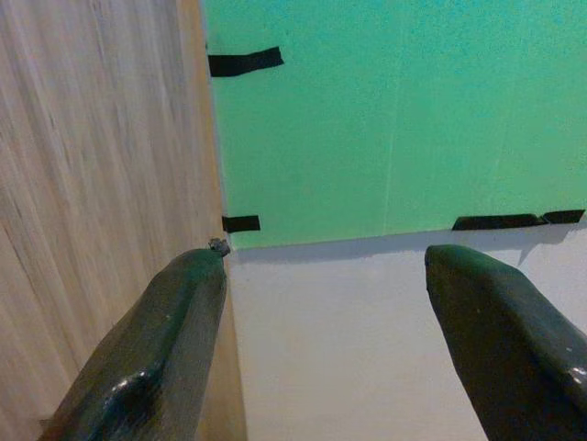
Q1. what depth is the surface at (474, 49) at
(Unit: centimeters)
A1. 34.1 centimeters

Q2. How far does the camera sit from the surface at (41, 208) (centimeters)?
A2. 52.4 centimeters

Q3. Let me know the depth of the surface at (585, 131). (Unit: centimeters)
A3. 39.4 centimeters

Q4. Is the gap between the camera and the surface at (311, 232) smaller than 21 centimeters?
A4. no

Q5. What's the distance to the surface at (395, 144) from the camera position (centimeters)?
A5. 37.0 centimeters

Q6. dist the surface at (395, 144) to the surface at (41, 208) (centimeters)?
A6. 48.6 centimeters

